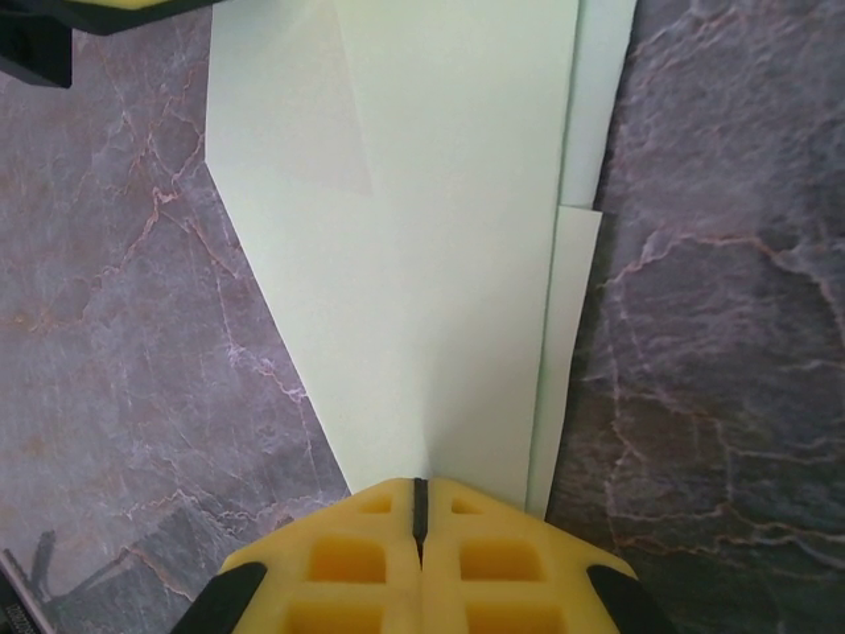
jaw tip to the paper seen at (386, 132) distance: 3 inches
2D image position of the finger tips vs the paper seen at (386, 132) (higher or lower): lower
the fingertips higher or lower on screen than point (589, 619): higher
